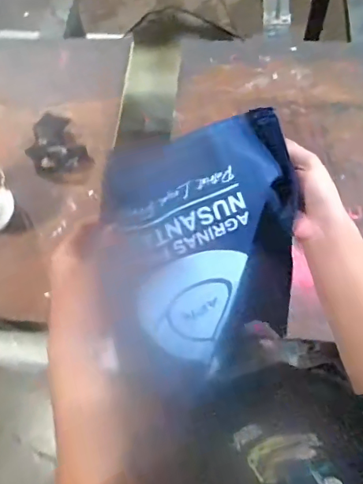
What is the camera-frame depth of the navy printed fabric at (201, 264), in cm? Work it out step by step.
Edges: (201, 128), (201, 383)
Actual size across the view ≈ 25.0 cm
Size in pixels = 383 - 128 = 255 px
Focal length ≈ 440 px
Distance from the camera = focal length * actual size / size in pixels = 440 * 25.0 / 255 = 43.1 cm
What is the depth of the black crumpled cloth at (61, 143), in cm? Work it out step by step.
Edges: (42, 114), (77, 174)
Actual size across the view ≈ 12.8 cm
Size in pixels = sqrt((77 - 42)^2 + (174 - 114)^2) = 69 px
Distance from the camera = focal length * actual size / size in pixels = 440 * 12.8 / 69 = 81.6 cm
